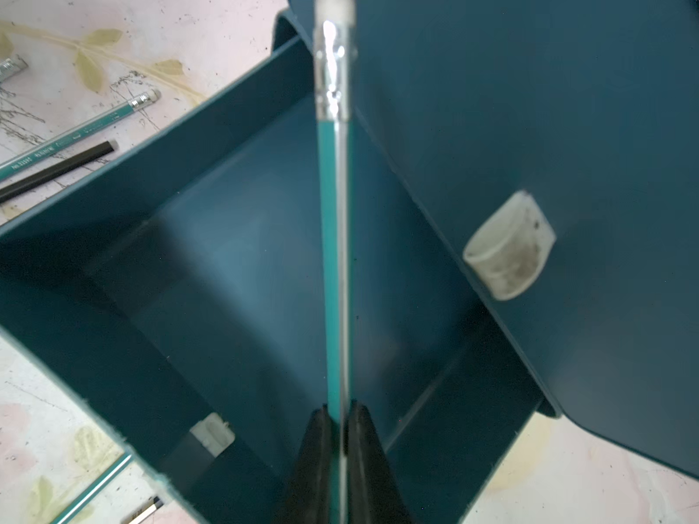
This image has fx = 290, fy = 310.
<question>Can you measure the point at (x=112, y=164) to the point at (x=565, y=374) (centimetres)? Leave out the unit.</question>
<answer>16.7</answer>
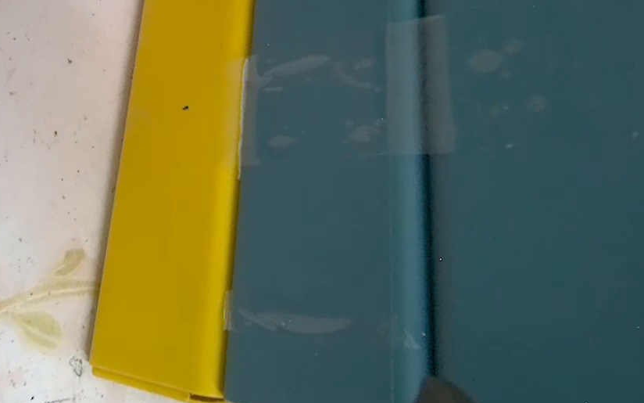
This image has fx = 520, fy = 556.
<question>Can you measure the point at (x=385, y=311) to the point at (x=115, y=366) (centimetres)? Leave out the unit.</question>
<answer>12.1</answer>
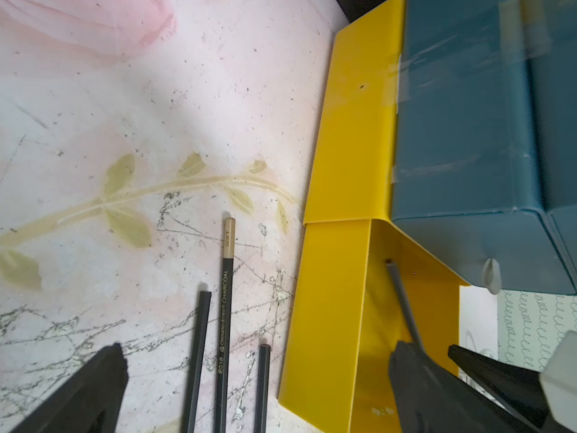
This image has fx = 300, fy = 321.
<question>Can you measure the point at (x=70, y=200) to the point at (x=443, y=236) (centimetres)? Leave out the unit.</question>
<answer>22.3</answer>
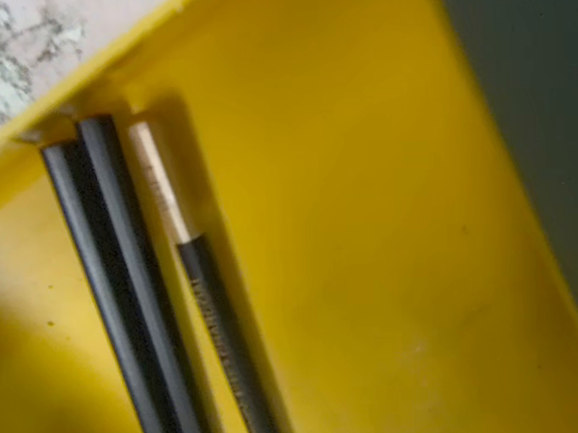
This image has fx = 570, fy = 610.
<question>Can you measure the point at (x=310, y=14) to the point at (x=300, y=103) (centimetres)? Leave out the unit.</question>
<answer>1.7</answer>
